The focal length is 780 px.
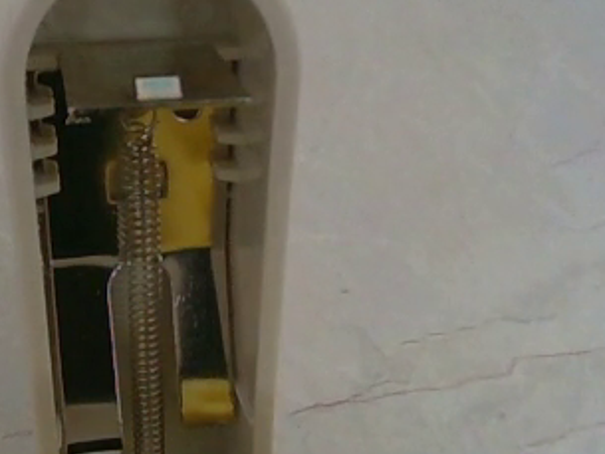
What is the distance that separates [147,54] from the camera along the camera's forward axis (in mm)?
63

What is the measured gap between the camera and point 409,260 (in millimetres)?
167

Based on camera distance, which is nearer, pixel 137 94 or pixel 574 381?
pixel 137 94

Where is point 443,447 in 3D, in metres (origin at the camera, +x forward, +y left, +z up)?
(0.161, -0.027, -0.044)

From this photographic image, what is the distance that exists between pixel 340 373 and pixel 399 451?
0.062 feet

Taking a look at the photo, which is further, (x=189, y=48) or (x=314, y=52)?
(x=314, y=52)

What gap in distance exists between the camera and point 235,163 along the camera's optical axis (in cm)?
6.7

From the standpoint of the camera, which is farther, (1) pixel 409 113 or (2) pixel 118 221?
(1) pixel 409 113

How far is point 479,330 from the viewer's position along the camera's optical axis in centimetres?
17.0

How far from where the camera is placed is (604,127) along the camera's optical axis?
194mm

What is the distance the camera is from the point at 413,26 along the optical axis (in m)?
0.181

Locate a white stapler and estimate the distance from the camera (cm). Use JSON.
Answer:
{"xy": [151, 2], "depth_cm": 6.1}

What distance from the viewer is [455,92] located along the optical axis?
0.181 metres

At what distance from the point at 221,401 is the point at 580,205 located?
0.135 m

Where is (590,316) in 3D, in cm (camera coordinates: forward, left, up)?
(18.1, -6.1, -1.9)

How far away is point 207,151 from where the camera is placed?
0.223 feet

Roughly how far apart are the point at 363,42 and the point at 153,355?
120mm

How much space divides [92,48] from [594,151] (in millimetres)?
154
